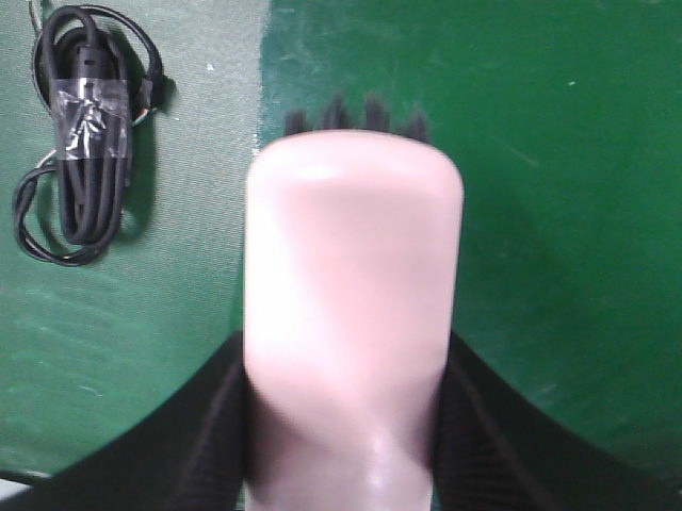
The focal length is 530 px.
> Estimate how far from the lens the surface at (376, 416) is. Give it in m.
0.082 m.
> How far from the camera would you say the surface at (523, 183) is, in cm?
25.4 cm.
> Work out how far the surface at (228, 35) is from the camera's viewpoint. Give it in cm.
24.8 cm.
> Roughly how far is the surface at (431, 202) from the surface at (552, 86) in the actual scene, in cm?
17.9 cm.
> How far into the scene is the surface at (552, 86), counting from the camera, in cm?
24.5 cm.
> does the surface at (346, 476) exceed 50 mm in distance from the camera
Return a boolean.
True
